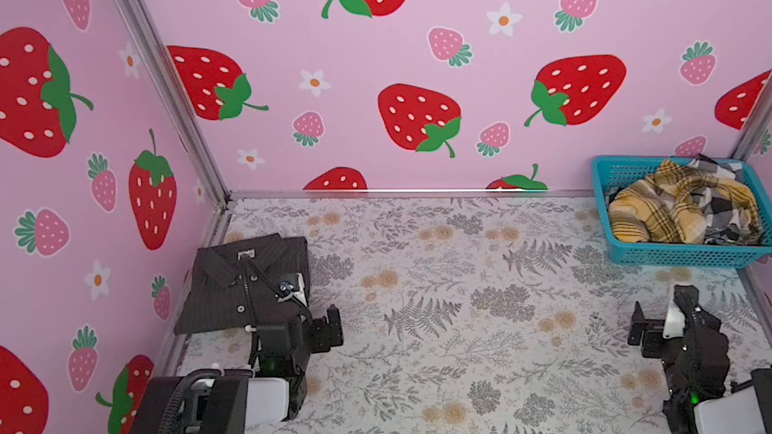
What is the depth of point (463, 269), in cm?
109.9
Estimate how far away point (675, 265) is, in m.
1.09
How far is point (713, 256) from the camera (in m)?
1.05
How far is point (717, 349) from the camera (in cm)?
72.2
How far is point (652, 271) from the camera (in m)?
1.10
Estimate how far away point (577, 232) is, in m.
1.17
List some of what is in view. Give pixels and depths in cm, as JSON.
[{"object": "yellow plaid shirt", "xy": [660, 208], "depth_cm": 105.6}, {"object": "grey white plaid shirt", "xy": [725, 222], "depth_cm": 101.5}, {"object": "teal plastic basket", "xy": [628, 254], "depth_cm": 105.5}]
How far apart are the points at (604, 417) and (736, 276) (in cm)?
44.9
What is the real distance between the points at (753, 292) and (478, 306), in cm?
60.2
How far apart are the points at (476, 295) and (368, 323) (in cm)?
22.4
